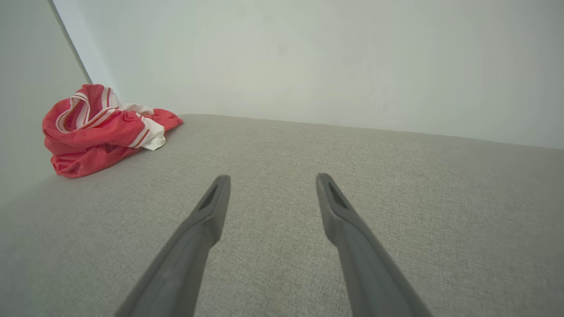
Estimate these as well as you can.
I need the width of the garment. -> 20.2 centimetres.
